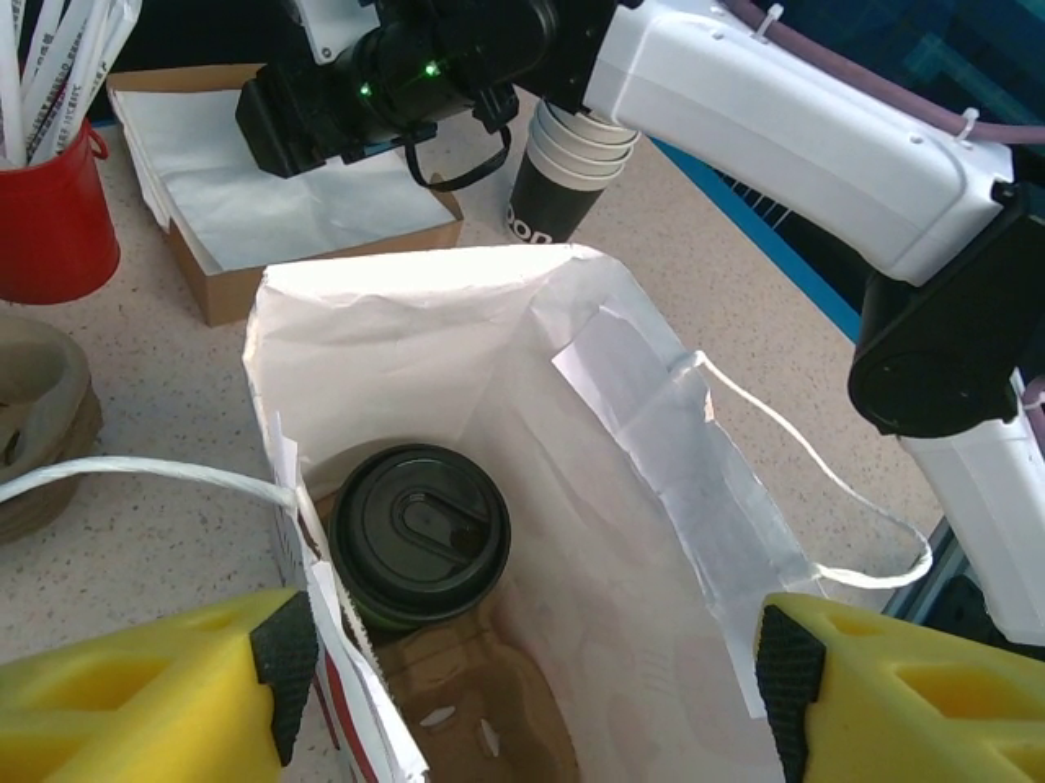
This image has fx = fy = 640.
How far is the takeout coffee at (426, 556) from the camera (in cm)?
30.7
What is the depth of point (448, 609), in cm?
29.2
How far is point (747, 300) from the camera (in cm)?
68.3
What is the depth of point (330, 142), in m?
0.388
